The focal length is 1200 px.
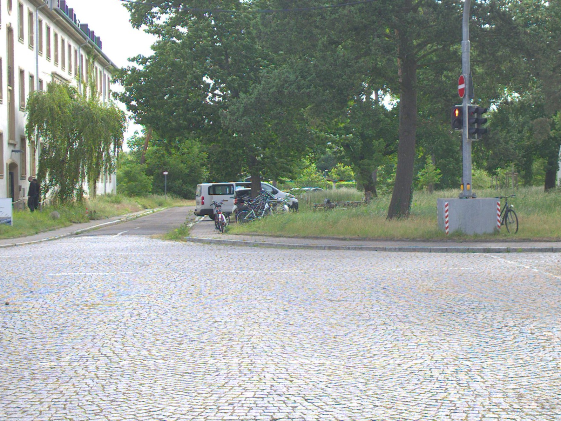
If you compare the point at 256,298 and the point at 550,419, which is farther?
the point at 256,298

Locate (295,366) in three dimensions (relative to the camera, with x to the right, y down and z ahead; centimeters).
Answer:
(13, 130, 1006)

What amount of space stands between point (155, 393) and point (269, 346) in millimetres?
2691

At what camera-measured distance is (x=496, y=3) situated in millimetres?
34018

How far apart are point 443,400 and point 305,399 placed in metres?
0.98

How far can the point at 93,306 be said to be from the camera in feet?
50.4

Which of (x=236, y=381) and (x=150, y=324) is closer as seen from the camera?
(x=236, y=381)

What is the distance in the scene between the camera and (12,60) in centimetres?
5653

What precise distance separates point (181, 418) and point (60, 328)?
538 cm

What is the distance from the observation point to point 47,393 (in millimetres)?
8845

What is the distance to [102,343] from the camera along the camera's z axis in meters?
11.5

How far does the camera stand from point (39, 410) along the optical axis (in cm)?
810

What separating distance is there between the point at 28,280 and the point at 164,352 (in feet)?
31.2

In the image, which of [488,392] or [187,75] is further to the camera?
[187,75]

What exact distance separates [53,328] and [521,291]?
7278 millimetres

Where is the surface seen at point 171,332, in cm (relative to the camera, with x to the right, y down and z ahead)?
(-111, 123, 1225)

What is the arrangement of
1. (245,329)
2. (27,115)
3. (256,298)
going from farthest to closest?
(27,115)
(256,298)
(245,329)

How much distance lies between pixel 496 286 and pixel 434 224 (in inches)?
774

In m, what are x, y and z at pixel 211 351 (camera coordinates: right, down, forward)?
(-0.63, 1.27, 10.92)

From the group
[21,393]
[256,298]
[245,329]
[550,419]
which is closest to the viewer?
[550,419]

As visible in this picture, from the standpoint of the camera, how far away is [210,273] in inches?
807

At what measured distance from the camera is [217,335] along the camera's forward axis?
12049 mm

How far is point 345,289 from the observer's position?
17514mm
